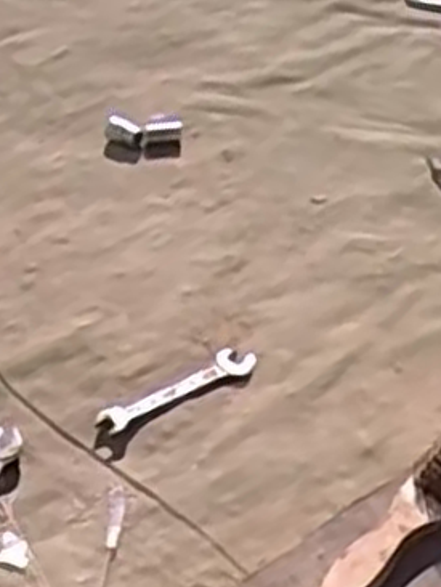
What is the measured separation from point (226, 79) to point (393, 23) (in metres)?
0.227

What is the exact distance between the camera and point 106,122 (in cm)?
122.8

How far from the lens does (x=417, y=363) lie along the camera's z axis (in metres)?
1.012

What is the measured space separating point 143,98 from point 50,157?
14.0 cm

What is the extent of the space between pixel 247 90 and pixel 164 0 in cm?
20.1

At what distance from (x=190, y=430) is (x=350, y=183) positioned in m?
0.349

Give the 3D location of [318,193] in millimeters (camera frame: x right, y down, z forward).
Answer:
(103, -105, 1159)

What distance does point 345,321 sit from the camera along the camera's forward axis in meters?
1.045

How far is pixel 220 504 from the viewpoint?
91.4cm

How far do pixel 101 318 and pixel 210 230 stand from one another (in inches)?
6.15

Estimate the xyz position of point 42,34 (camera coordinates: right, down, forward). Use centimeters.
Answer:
(-21.6, -31.4, 134.2)

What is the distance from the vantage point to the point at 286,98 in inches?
49.76

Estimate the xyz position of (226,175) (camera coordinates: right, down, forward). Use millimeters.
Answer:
(7, -125, 1175)

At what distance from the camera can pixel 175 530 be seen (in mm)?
897

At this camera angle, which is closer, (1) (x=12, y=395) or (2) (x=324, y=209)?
(1) (x=12, y=395)

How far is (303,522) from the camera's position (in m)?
0.902

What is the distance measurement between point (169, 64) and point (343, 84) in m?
0.209

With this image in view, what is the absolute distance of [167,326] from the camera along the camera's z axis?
1042 millimetres

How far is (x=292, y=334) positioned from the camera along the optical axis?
103.6 centimetres
